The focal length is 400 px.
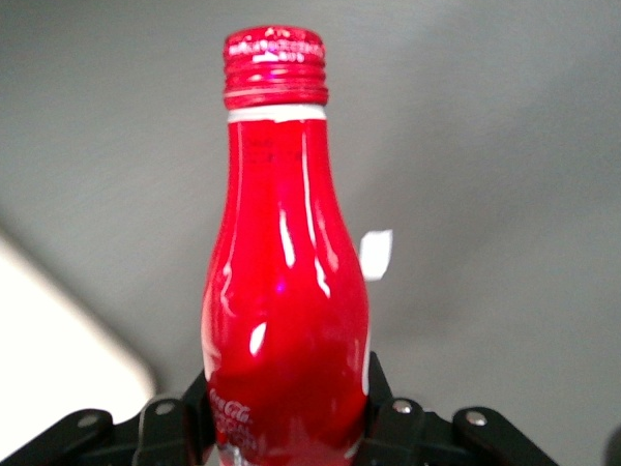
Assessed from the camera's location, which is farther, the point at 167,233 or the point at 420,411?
the point at 167,233

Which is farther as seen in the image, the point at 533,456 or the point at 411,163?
the point at 411,163

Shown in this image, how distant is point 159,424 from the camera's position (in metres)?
0.10

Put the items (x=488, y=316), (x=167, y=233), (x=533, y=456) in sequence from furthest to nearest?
(x=488, y=316) > (x=167, y=233) > (x=533, y=456)

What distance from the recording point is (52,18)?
233 mm

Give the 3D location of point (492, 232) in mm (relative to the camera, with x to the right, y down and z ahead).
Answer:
(124, 0, 271)

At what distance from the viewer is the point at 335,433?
4.61 inches

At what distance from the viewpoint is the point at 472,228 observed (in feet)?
0.88

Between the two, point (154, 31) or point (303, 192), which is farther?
point (154, 31)

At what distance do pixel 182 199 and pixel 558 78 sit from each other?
25.2 cm

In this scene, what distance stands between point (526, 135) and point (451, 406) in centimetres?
20.5

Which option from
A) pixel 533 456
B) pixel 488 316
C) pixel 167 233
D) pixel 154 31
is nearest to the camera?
pixel 533 456

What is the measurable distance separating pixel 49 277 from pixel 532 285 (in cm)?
33.5

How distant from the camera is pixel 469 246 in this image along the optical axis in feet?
0.90

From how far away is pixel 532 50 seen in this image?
0.802 ft

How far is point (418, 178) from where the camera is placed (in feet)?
0.85

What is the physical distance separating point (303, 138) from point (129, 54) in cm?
18.9

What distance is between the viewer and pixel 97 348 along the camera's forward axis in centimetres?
28.1

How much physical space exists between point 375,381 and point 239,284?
0.05 m

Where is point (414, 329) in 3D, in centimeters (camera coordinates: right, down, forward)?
(7.5, 7.0, 28.6)

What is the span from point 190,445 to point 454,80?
24.1 centimetres

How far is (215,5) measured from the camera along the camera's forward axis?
234 mm

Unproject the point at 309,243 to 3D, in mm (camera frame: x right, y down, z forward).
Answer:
(0, 3, 107)
